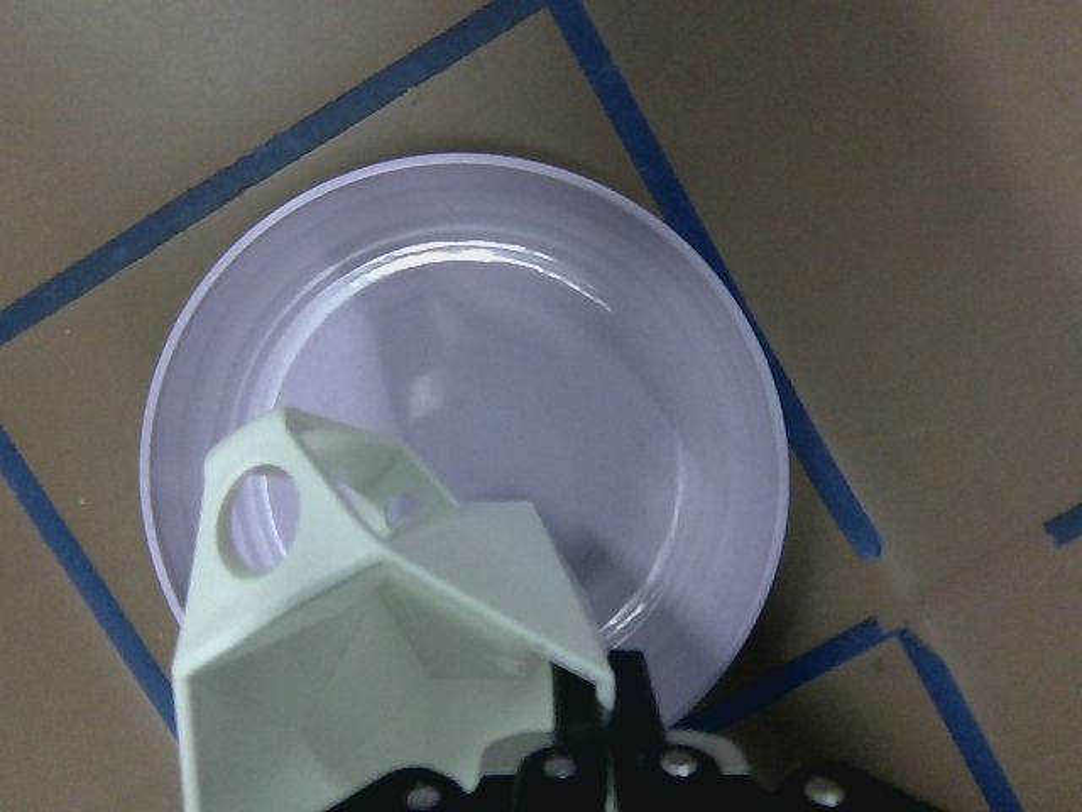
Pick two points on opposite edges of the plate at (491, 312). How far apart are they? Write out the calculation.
Physical span: about 19.3 cm
Edge pixels: (164, 349), (786, 480)
Span in pixels = sqrt((786 - 164)^2 + (480 - 349)^2) = 636 px
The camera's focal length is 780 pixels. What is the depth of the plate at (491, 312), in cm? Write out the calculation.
Distance from the camera = focal length * physical span / span in pixels = 780 * 19.3 / 636 = 23.7 cm
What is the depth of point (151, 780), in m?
0.28
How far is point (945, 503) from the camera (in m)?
0.26
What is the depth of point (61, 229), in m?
0.26
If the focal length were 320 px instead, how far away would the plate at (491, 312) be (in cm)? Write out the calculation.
Distance from the camera = focal length * physical span / span in pixels = 320 * 19.3 / 636 = 9.7 cm
